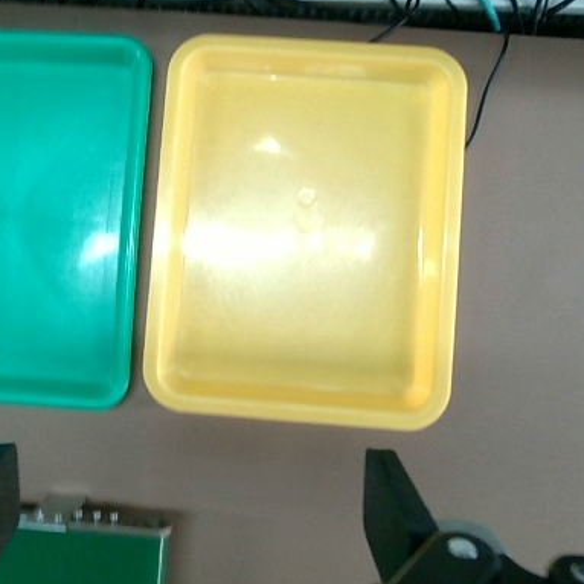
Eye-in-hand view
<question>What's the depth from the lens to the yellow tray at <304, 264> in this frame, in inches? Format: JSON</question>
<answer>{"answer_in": 21.2}</answer>
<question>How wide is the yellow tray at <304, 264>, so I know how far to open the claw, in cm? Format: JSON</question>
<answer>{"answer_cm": 26.3}</answer>
